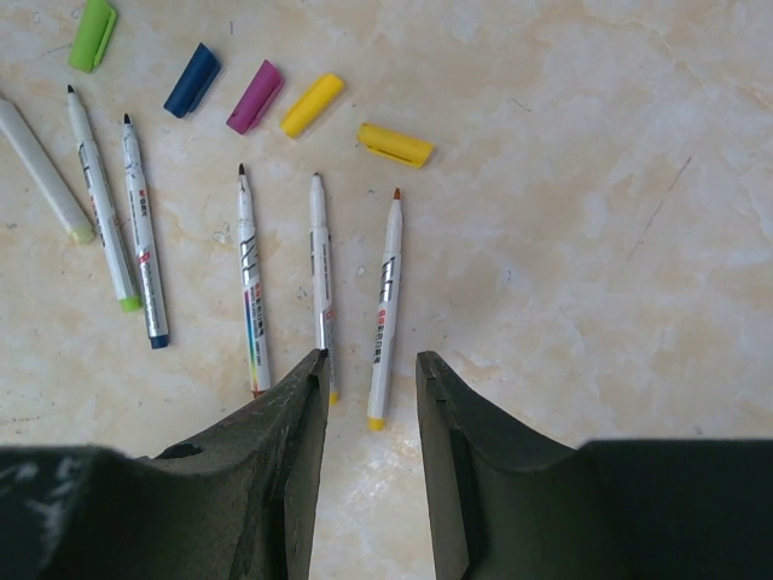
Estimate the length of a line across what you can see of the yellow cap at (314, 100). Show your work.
Actual size ≈ 4.1 cm
Endpoints: (285, 132), (336, 77)
Size in pixels = √((336 − 285)² + (132 − 77)²) = 75 px
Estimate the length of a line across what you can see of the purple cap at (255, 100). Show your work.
Actual size ≈ 4.0 cm
Endpoints: (237, 132), (275, 69)
Size in pixels = √((275 − 237)² + (132 − 69)²) = 74 px
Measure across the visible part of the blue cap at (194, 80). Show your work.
Actual size ≈ 4.0 cm
Endpoints: (174, 115), (211, 53)
Size in pixels = √((211 − 174)² + (115 − 53)²) = 72 px
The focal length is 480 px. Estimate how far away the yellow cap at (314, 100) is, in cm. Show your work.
Distance = focal length × actual size / size in pixels = 480 × 4.1 / 75 = 26.2 cm
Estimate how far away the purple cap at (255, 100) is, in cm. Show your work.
Distance = focal length × actual size / size in pixels = 480 × 4.0 / 74 = 25.9 cm
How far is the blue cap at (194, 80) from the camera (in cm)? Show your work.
Distance = focal length × actual size / size in pixels = 480 × 4.0 / 72 = 26.7 cm
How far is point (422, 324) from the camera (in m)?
0.270
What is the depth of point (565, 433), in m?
0.269
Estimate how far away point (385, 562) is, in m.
0.277
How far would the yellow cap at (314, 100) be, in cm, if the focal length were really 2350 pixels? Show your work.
Distance = focal length × actual size / size in pixels = 2350 × 4.1 / 75 = 128.5 cm
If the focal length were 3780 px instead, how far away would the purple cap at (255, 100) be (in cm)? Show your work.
Distance = focal length × actual size / size in pixels = 3780 × 4.0 / 74 = 204.3 cm
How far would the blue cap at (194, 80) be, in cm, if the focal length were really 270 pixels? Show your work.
Distance = focal length × actual size / size in pixels = 270 × 4.0 / 72 = 15.0 cm
